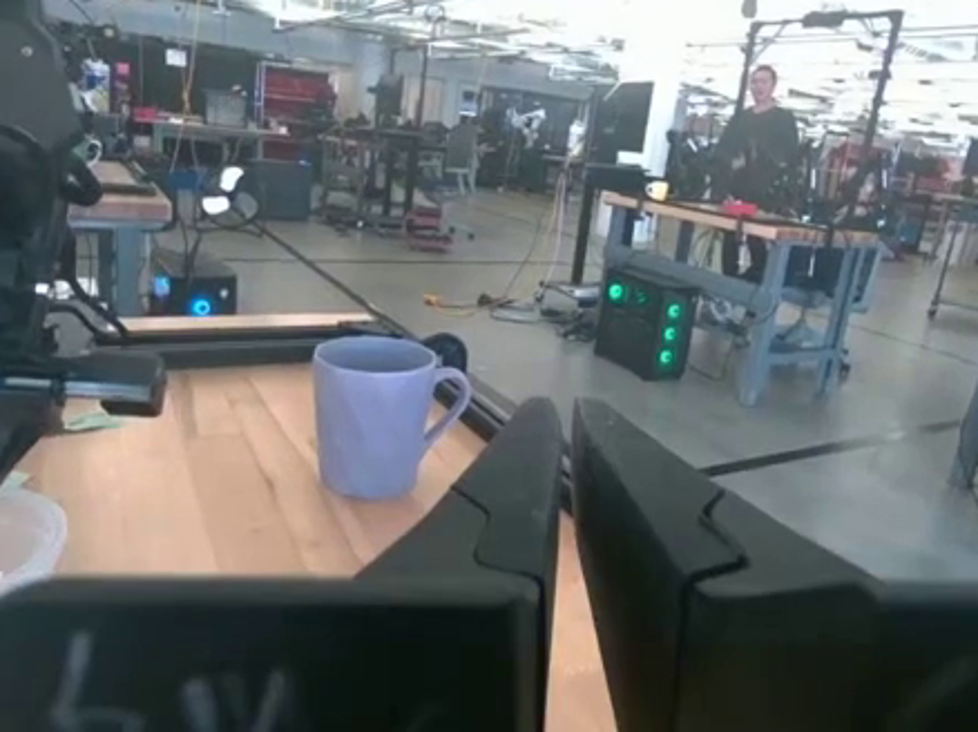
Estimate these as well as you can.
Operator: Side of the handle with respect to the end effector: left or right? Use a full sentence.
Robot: To center on the handle, the arm must translate left.
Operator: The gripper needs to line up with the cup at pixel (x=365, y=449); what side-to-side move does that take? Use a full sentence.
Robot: To line the gripper up with the cup at pixel (x=365, y=449), it needs to move 0.103 m to the left.
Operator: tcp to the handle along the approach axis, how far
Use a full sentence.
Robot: To be level with the handle, the gripper must still advance 0.407 m.
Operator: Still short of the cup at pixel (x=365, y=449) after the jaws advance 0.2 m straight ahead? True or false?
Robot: True.
